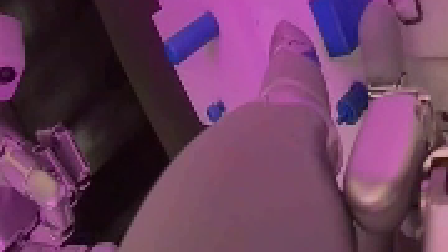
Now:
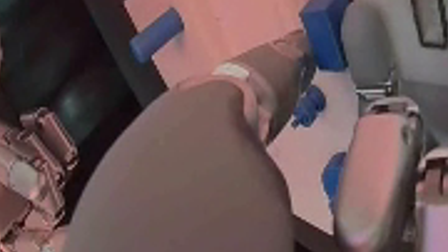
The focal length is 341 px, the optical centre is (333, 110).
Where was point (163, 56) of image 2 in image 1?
[193, 63]
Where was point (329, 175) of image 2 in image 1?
hidden
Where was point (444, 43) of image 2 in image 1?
out of view
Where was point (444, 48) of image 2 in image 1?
out of view
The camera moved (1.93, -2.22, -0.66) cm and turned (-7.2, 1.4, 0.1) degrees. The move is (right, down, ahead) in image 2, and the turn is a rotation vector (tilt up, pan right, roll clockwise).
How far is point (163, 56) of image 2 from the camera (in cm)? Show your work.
Match in image 1: (193, 63)
Lens distortion: too large to triangulate
Depth by eye ≈ 25.7 cm
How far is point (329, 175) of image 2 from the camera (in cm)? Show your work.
Match in image 1: hidden, so can't triangulate
Depth by eye ≈ 19.8 cm
